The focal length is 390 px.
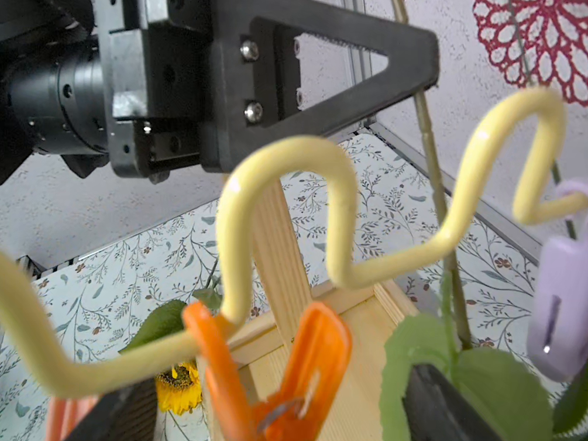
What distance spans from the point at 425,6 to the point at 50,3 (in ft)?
1.761

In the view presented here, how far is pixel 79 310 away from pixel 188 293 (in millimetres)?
182

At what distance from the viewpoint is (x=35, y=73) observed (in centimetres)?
16.4

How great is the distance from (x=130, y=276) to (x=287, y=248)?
0.372 m

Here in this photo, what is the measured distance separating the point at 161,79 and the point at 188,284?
1.711 feet

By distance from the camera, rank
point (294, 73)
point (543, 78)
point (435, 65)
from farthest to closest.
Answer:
1. point (543, 78)
2. point (294, 73)
3. point (435, 65)

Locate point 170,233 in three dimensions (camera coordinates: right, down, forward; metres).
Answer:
(-0.222, 0.018, 0.703)

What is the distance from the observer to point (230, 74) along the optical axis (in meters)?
0.131

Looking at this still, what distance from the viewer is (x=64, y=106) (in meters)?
0.165

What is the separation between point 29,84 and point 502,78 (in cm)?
50.4

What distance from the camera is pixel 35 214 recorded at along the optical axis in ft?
2.372

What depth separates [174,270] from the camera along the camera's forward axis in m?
0.639

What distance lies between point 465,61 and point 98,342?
63.1 centimetres

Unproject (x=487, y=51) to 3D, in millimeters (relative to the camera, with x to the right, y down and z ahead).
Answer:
(244, -202, 484)

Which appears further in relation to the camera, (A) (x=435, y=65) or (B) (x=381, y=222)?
(B) (x=381, y=222)

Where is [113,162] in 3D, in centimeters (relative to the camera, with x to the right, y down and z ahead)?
(-6.1, -1.9, 12.9)

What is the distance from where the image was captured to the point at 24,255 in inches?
29.89

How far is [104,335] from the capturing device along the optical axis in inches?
22.80

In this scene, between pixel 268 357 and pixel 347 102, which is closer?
pixel 347 102

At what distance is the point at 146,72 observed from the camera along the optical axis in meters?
0.115

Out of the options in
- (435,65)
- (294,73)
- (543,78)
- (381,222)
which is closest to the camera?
(435,65)

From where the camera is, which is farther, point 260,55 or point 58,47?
point 58,47

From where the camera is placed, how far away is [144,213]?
79.9 centimetres
